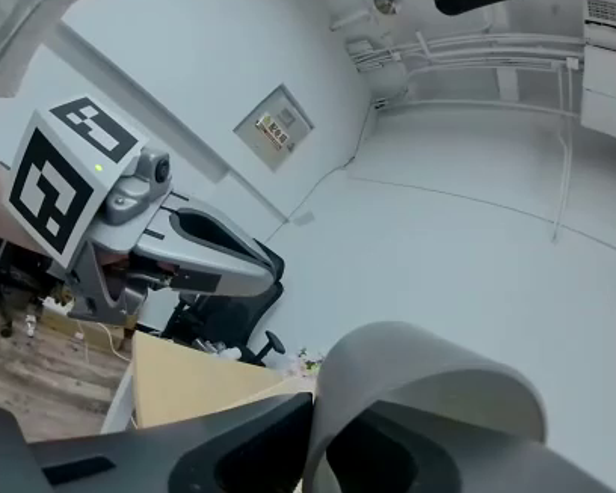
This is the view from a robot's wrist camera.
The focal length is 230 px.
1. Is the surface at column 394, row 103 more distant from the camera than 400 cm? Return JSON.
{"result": false}
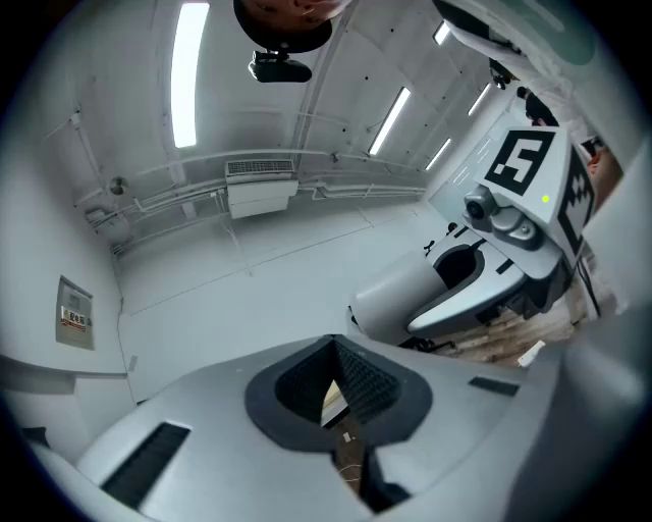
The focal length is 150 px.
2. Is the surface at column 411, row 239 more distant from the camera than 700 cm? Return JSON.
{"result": false}
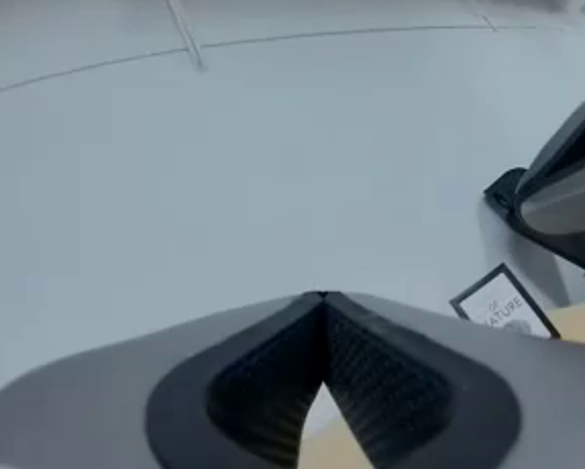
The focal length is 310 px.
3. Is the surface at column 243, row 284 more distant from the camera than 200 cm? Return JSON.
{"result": false}
